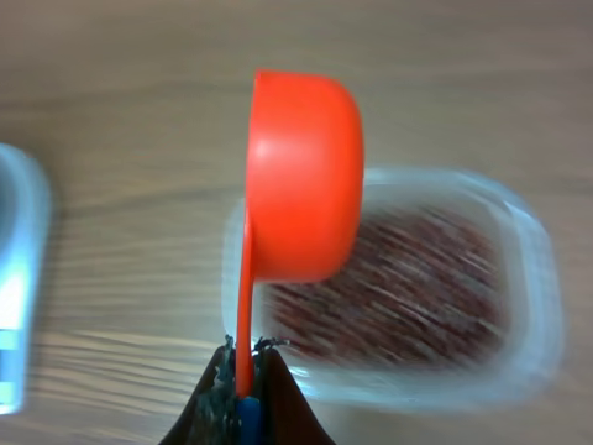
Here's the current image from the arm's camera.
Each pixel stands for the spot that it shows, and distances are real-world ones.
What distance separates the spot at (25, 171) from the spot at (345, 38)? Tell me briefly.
~28.8 centimeters
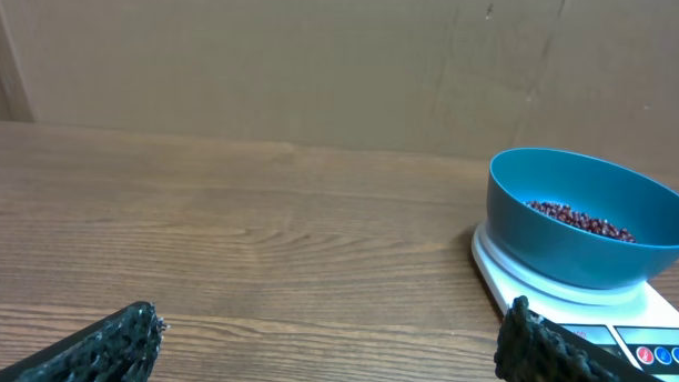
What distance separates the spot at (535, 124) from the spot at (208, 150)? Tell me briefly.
~53.4 centimeters
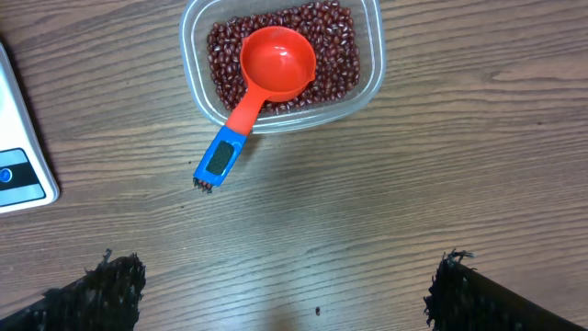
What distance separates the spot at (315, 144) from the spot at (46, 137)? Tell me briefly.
~28.3 centimeters
